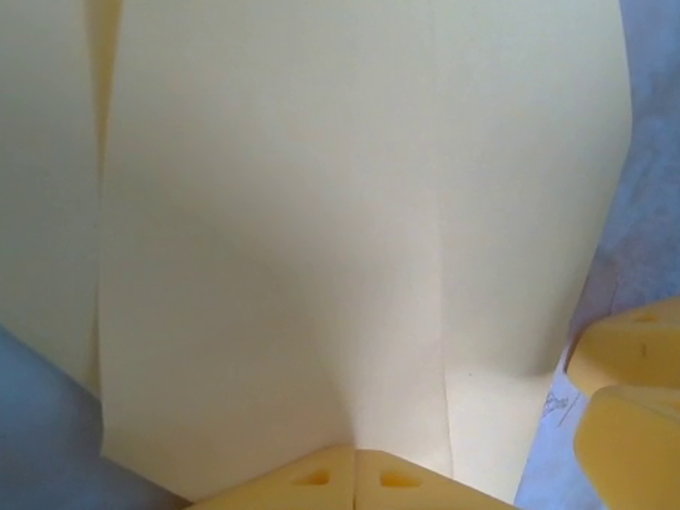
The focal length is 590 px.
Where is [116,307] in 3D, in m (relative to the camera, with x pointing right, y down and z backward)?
(-0.024, 0.006, -0.062)

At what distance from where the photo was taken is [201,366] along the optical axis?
0.071 meters

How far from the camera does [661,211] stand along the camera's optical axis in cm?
14.1

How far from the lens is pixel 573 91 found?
0.102m

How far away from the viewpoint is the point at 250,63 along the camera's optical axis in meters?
0.064

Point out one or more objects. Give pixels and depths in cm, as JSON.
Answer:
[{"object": "pale-yellow paper plane", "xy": [331, 201], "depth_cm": 7.6}]

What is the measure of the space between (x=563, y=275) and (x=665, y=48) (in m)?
0.051

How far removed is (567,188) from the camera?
0.111m

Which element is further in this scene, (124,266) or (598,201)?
(598,201)

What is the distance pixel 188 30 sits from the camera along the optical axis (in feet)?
0.192

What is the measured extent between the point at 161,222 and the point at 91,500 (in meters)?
0.034

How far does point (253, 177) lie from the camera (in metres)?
0.068

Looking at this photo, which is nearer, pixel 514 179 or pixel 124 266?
pixel 124 266

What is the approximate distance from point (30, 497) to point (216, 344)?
2.5cm

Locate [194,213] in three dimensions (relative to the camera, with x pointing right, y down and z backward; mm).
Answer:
(-16, -5, -65)

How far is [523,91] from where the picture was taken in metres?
0.093

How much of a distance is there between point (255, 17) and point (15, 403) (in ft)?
0.154

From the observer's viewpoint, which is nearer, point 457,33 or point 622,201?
point 457,33
